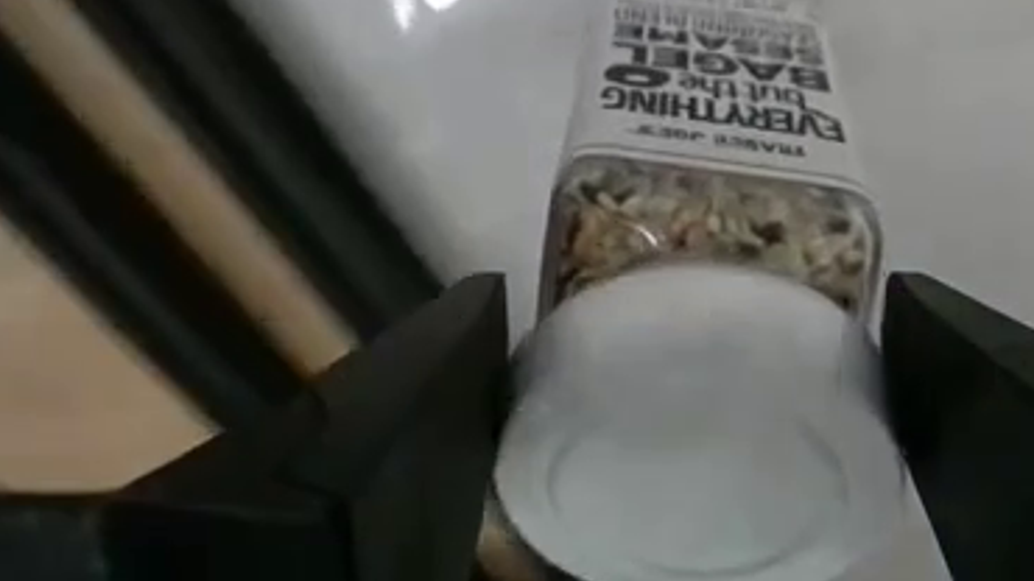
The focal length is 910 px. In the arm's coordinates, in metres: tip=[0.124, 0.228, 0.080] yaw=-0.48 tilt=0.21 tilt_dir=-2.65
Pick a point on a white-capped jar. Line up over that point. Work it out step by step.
White-capped jar: at (708, 336)
Where the gripper would land: (707, 319)
Gap right in the picture ≈ -0.001 m
Gap up in the picture ≈ 0.012 m
Picture right, in the arm's axes = (cos(yaw), sin(yaw)) = (cos(-0.48), sin(-0.48)) = (0.887, -0.462)
Picture up, in the arm's axes = (-sin(yaw), cos(yaw)) = (0.462, 0.887)
Move = gap right × picture right + gap up × picture up = -0.001 × (0.887, -0.462) + 0.012 × (0.462, 0.887) = (0.005, 0.011) m
New position = tip + move = (0.124, 0.228) + (0.005, 0.011) = (0.129, 0.239) m
Distance to move = √(0.005² + 0.011²) = 0.012 m
Lined up before moving (within 0.02 m)? 0.012 < 0.02, so yes
